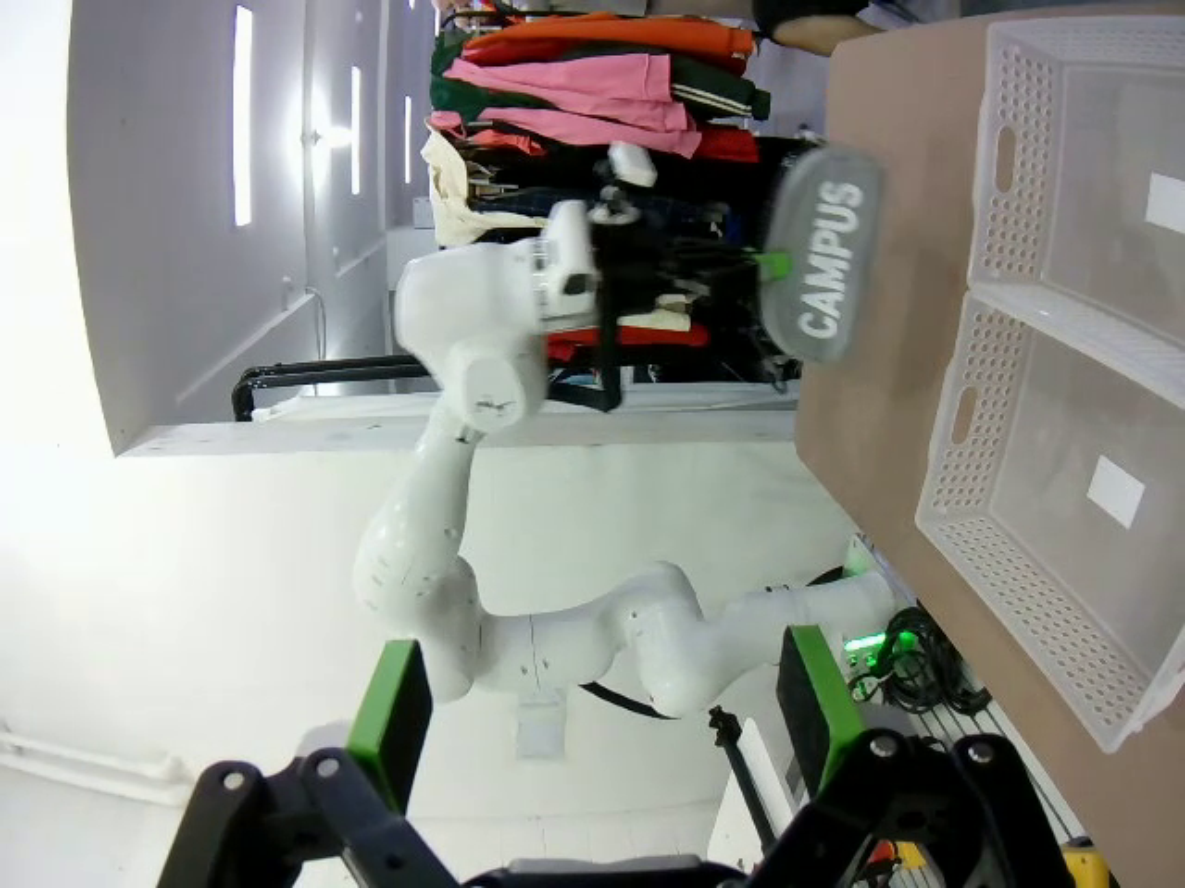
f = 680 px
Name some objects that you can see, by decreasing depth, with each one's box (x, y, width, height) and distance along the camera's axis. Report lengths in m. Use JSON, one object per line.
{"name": "cream garment", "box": [420, 131, 126, 117], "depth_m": 1.712}
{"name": "red garment", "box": [692, 124, 67, 39], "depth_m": 1.618}
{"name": "dark green garment", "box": [430, 30, 124, 92], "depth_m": 1.585}
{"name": "orange garment", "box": [467, 13, 288, 61], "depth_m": 1.529}
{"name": "red garment", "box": [468, 130, 78, 27], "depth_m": 1.522}
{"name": "red garment", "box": [461, 39, 120, 28], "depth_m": 1.521}
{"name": "pink garment", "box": [480, 107, 222, 52], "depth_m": 1.499}
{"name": "pink garment", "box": [444, 54, 248, 77], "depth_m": 1.486}
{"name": "white plastic basket", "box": [917, 17, 268, 734], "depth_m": 0.450}

